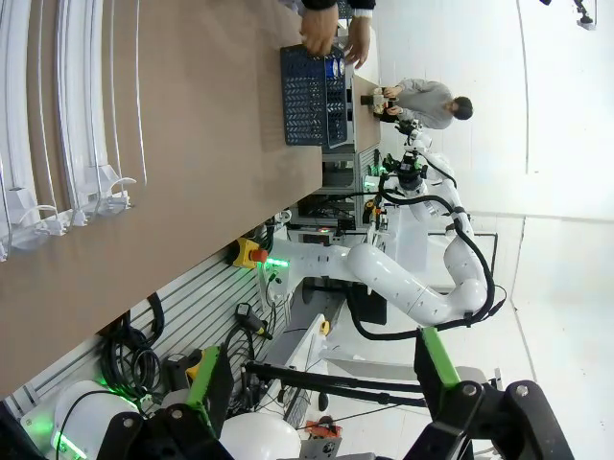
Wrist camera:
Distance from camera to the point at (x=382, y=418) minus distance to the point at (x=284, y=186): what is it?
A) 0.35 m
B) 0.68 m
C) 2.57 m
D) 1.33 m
D
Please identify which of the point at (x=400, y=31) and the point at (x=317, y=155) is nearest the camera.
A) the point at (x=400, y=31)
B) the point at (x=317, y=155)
B
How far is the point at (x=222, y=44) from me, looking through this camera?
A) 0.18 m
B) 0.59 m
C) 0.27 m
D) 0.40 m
B
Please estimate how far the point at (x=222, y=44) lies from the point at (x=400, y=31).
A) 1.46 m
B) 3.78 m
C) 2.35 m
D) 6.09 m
B
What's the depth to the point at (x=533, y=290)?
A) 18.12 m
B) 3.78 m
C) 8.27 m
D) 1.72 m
B
